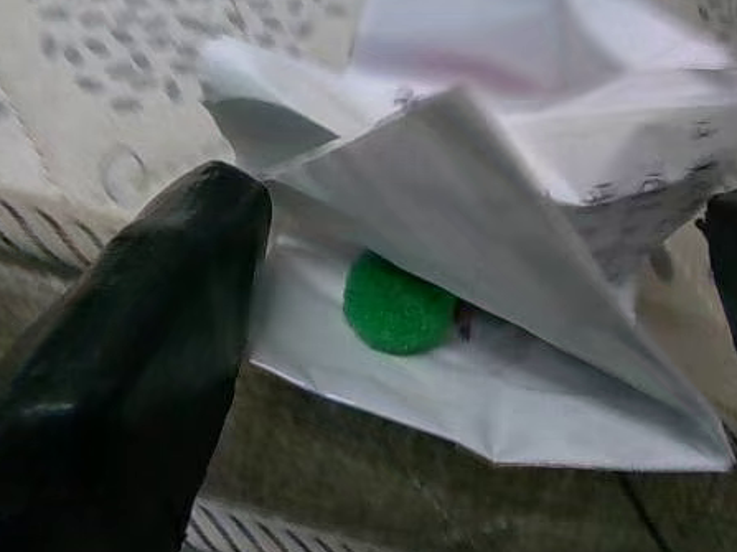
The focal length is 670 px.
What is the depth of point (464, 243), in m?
0.081
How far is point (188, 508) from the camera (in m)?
0.076
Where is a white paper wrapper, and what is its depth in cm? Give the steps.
Pixel: (523, 126)
Endpoints: (260, 175), (701, 199)
Size in the image = √((701 - 260)² + (199 - 175)²) = 442 px
Actual size ≈ 6.3 cm
Depth = focal length · actual size / size in the image = 670 · 6.3 / 442 = 9.5 cm
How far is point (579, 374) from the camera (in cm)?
9.9
